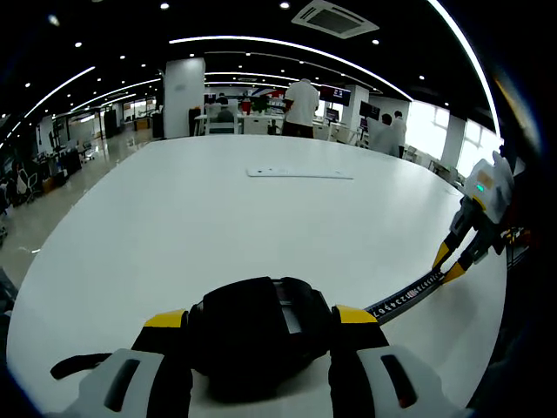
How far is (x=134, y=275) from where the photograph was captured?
159 mm

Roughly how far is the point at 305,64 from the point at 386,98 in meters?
3.078

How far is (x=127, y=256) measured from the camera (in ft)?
0.583

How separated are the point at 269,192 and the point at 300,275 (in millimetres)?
193

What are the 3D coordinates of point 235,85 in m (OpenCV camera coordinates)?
(-1.203, -4.775, 5.202)

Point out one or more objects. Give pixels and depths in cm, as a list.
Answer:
- black tape measure [261, 335]: 6.5 cm

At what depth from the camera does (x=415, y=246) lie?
0.246m

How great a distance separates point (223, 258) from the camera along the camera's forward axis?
0.659 feet

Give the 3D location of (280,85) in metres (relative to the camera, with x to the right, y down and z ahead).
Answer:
(0.399, -4.719, 5.215)

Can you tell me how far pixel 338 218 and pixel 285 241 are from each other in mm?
115

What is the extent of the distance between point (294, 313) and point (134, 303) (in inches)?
6.38

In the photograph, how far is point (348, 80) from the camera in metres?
4.495

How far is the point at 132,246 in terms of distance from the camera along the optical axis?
19.2 centimetres

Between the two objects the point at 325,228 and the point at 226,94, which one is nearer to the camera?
the point at 325,228

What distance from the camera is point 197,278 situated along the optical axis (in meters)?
0.173

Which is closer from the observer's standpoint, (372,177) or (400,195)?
(400,195)

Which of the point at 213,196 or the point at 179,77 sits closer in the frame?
the point at 213,196

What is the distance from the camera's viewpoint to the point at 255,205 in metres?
0.300
